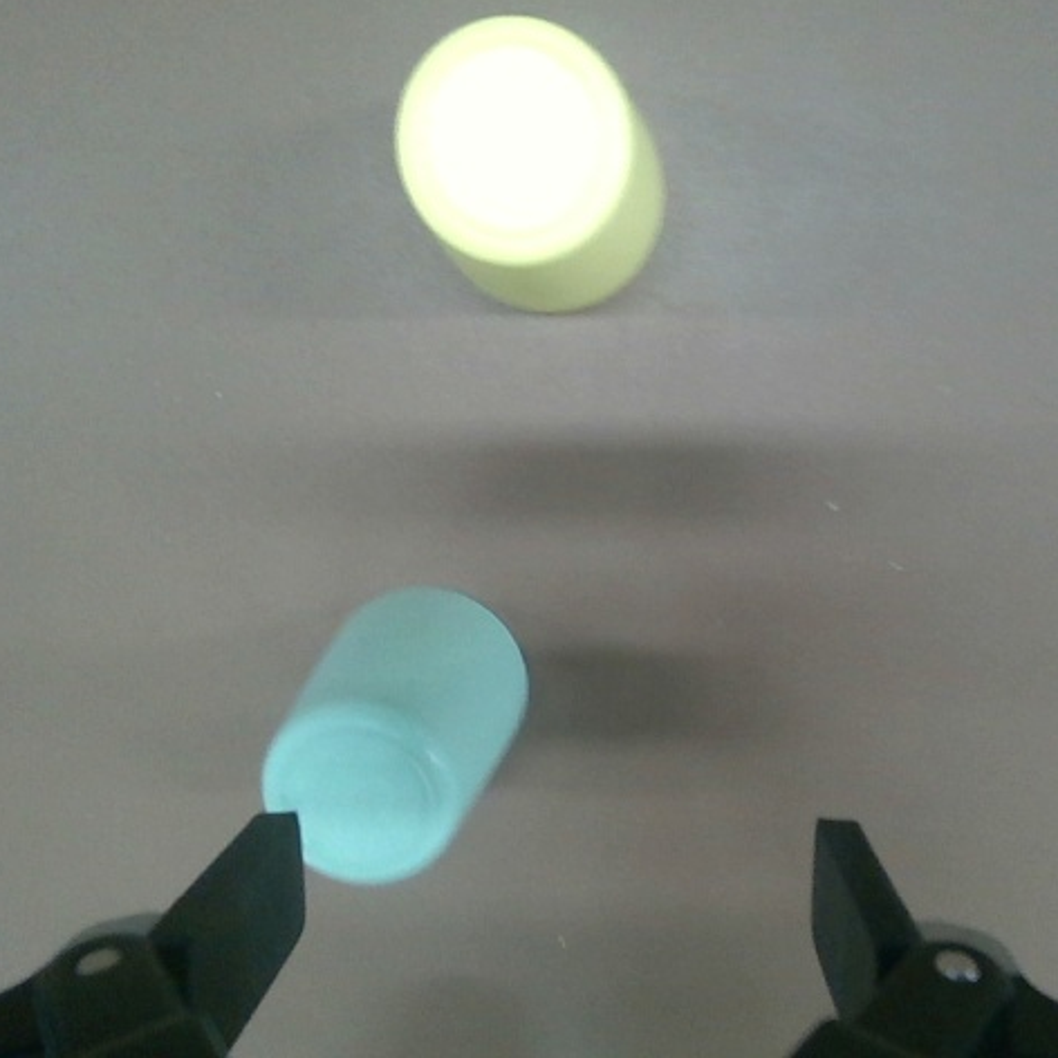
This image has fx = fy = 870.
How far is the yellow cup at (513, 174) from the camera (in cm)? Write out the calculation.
Physical size ≈ 5.6 cm
Edge pixels: (428, 226), (630, 105)
Apparent size = √((630 - 428)² + (226 - 105)²) = 235 px
Distance = focal length × physical size / apparent size = 870 × 5.6 / 235 = 20.7 cm
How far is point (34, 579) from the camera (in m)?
0.316
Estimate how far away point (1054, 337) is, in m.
0.292
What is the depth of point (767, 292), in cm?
29.1
